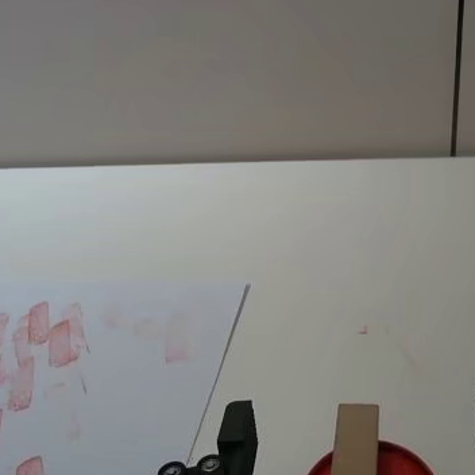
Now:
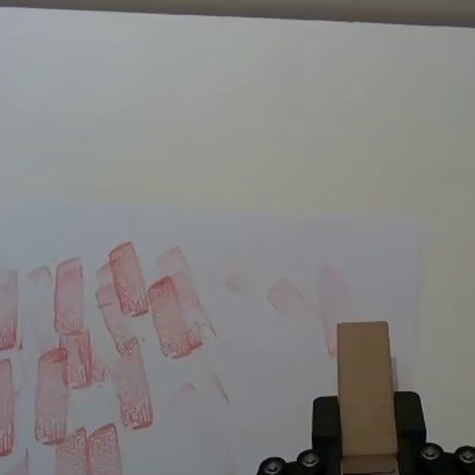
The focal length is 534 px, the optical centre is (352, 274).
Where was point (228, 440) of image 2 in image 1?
[80, 414]
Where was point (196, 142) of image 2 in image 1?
[108, 243]
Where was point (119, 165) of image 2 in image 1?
[51, 258]
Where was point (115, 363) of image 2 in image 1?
[14, 372]
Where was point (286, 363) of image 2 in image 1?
[134, 367]
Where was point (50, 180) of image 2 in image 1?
[1, 269]
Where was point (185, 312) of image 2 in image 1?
[72, 340]
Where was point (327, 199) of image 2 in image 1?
[188, 272]
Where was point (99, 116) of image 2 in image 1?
[46, 232]
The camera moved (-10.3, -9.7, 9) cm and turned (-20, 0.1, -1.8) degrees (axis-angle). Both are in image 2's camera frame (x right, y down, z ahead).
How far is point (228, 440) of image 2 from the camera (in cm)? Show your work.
Same point in image 1: (80, 414)
Lens distortion: small
With the camera's turn undone = (80, 414) rotated by (20, -0.1, 1.8) degrees = (85, 216)
Disparity in y = 216 - 440 = -224 px
Pixels from centre = 216 - 274 = -58 px
Depth = (focal length * move down - pixels from centre * move ahead) / disparity = (534 * (-9.7) - (-58) * 9) / (-224) = (-5179.8 - (-522)) / (-224) = -4657.8 / (-224) = 20.8 cm
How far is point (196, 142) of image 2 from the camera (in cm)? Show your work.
Same point in image 1: (108, 243)
Lens distortion: small
With the camera's turn undone = (108, 243) rotated by (20, -0.1, 1.8) degrees = (89, 35)
Disparity in x = 89 - 196 = -107 px
Pixels from centre = 89 - 352 = -263 px
Depth = (focal length * move right - pixels from centre * move ahead) / disparity = (534 * (-10.3) - (-263) * 9) / (-107) = (-5500.2 - (-2367)) / (-107) = -3133.2 / (-107) = 29.3 cm
